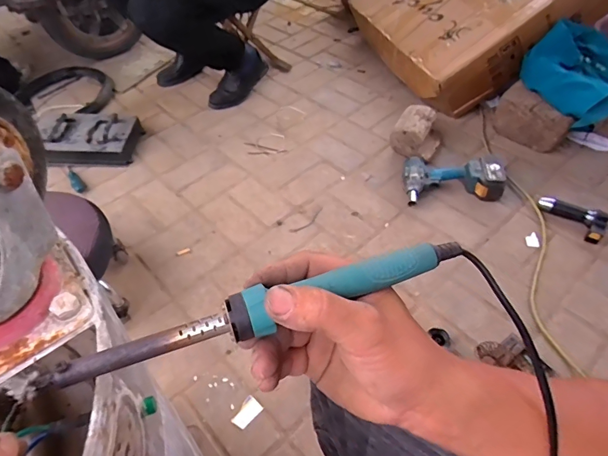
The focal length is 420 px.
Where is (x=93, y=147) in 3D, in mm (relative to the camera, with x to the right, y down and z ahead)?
(-622, -238, 1192)

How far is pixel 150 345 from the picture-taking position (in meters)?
0.215

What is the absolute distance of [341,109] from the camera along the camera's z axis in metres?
1.352

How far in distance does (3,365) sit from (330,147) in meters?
1.096

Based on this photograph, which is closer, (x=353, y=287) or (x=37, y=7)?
(x=353, y=287)

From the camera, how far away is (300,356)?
263 millimetres

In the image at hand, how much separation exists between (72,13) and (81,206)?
3.293 ft

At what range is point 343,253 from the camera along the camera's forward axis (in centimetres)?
101.4

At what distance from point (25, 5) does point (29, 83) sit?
27.4cm

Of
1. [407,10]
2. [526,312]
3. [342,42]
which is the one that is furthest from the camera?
[342,42]

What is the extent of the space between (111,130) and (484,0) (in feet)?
3.643

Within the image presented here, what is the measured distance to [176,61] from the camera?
142.6 centimetres

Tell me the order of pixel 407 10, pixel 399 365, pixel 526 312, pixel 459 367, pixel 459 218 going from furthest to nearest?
pixel 407 10 → pixel 459 218 → pixel 526 312 → pixel 459 367 → pixel 399 365

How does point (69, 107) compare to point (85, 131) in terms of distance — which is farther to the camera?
point (69, 107)

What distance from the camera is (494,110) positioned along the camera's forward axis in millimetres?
1261

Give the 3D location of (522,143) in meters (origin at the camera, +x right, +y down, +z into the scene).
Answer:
(0.591, -0.231, 1.173)

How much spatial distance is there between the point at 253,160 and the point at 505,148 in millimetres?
707

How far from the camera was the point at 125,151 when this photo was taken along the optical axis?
1204mm

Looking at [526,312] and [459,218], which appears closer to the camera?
[526,312]

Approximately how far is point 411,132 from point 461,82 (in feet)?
0.723

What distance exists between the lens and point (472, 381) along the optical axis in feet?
0.818

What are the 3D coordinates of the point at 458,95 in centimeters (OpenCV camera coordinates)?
(43.2, -37.4, 120.2)

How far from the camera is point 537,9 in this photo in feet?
3.455
